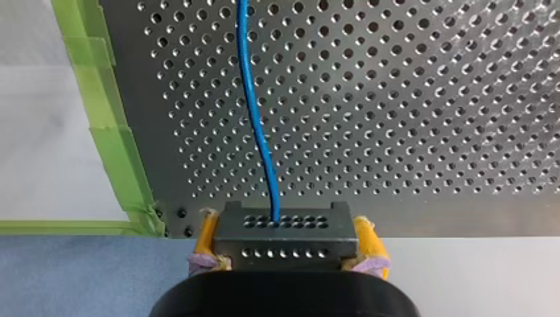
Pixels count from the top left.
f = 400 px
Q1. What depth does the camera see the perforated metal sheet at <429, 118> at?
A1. 36.7 cm.

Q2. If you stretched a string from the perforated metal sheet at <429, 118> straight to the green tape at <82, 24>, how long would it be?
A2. 31.9 cm.

